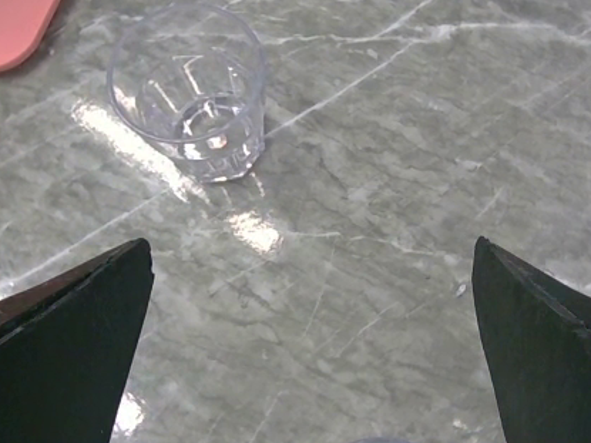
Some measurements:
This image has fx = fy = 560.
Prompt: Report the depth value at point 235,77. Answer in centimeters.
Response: 37.5cm

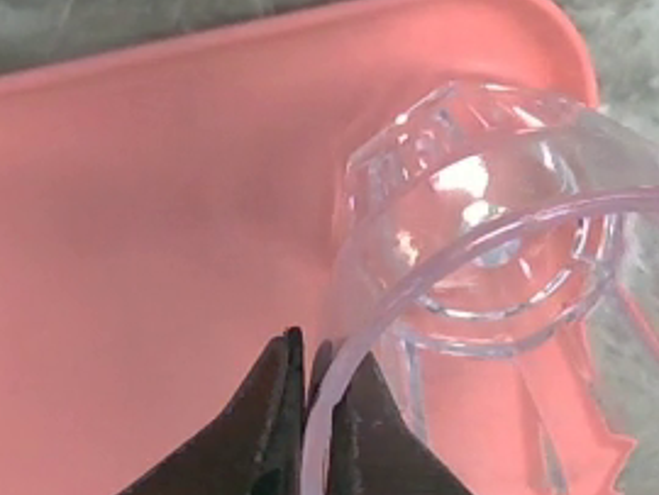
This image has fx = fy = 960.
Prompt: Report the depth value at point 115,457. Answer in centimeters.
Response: 21.1cm

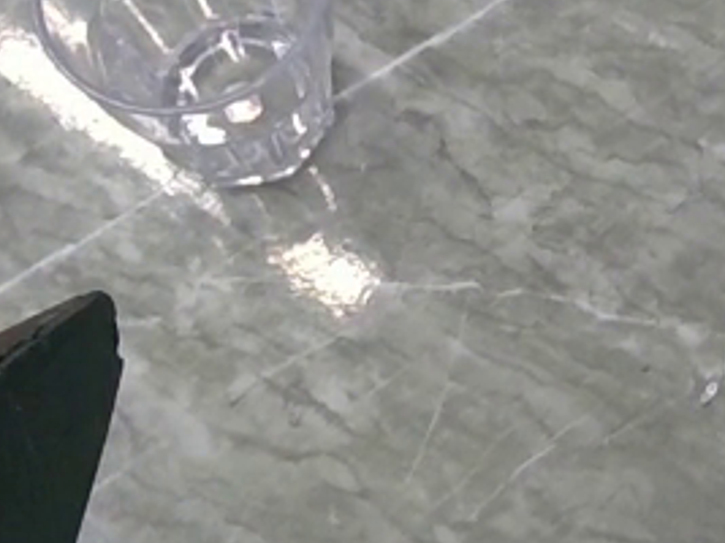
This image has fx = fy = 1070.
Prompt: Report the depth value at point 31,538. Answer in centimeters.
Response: 12.7cm

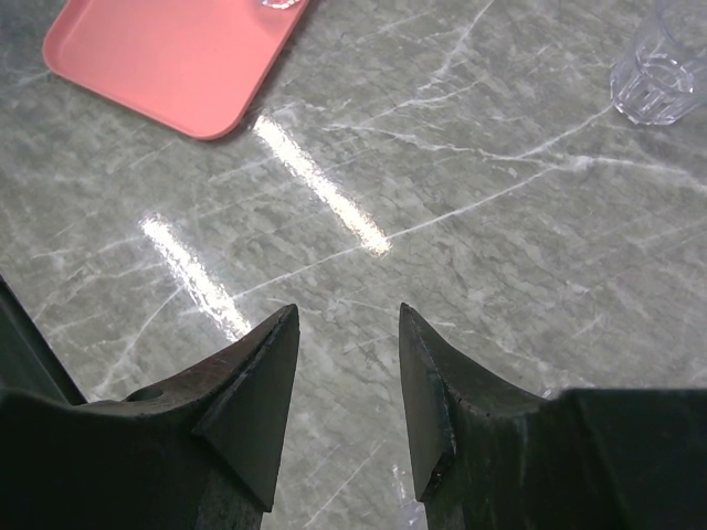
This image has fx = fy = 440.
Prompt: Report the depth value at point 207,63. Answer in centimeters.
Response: 40.0cm

